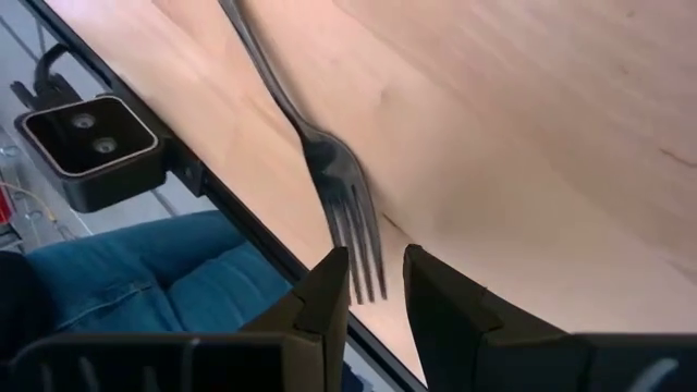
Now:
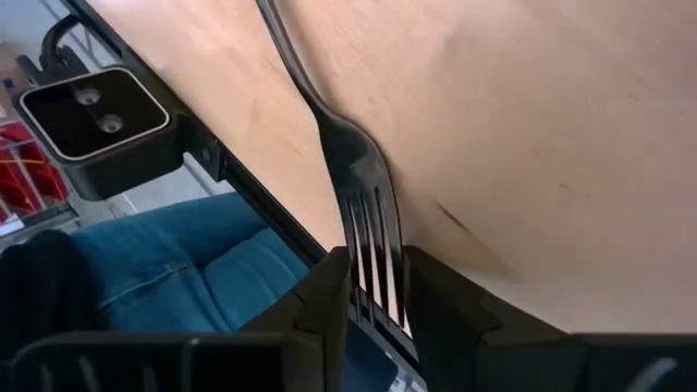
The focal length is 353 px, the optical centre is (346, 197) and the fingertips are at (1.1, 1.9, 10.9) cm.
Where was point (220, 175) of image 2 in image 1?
[201, 191]
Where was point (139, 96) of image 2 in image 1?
[130, 121]
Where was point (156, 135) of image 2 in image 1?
[147, 155]
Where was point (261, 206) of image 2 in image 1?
[239, 217]
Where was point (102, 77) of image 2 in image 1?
[96, 104]
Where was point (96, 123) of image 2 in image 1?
[91, 144]
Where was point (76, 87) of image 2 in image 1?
[72, 112]
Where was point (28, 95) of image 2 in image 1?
[29, 119]
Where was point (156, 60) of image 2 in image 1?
[143, 89]
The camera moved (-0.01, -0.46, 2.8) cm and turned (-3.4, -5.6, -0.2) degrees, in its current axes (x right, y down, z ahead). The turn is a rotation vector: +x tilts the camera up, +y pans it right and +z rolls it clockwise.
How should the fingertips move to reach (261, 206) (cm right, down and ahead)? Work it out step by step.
Match in image 1: (239, 217)
Lens distortion: small, but the shift is too small to rely on once the turn is undone
Depth by eye ≈ 15.4 cm
Right of the camera = (x − centre x) × depth ÷ focal length = (261 − 346) × 15.4 ÷ 353 = -3.7 cm
Down from the camera = (y − centre y) × depth ÷ focal length = (206 − 197) × 15.4 ÷ 353 = 0.4 cm
From the fingertips = (right, down, depth) − fingertips = (-3.7, 0.4, 15.4) − (1.1, 1.9, 10.9) = (-4.8, -1.5, 4.5) cm
Between the fingers? no
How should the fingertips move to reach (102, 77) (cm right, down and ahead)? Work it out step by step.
Match in image 1: (96, 104)
Lens distortion: small
With the camera's turn undone = (96, 104) rotated by (3.4, 5.6, 0.2) degrees = (141, 87)
Parallax in x = 141 − 102 = 39 px
Pixels from centre = 141 − 346 = -205 px
Depth = (focal length × move right − pixels from centre × move ahead) ÷ parallax = (353 × (-0.01) − (-205) × 2.8) ÷ 39 = (-3.53 − (-574)) ÷ 39 = 570.47 ÷ 39 = 14.6 cm
Right of the camera = (x − centre x) × depth ÷ focal length = (102 − 346) × 14.6 ÷ 353 = -10.1 cm
Down from the camera = (y − centre y) × depth ÷ focal length = (77 − 197) × 14.6 ÷ 353 = -5.0 cm
From the fingertips = (right, down, depth) − fingertips = (-10.1, -5.0, 14.6) − (1.1, 1.9, 10.9) = (-11.2, -6.9, 3.7) cm
Between the fingers? no
